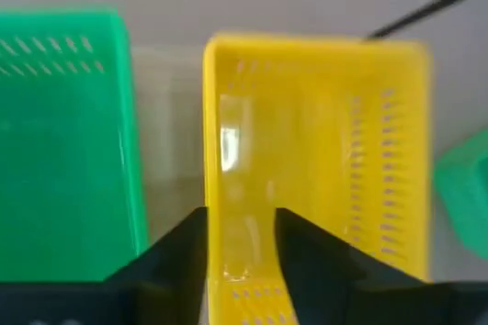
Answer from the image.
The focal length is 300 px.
(1) What's the distance from my viewpoint to the green basket at (32, 198)?
Solution: 18.2 centimeters.
(2) left or right of the jaws: the green basket at (32, 198)
Solution: Left.
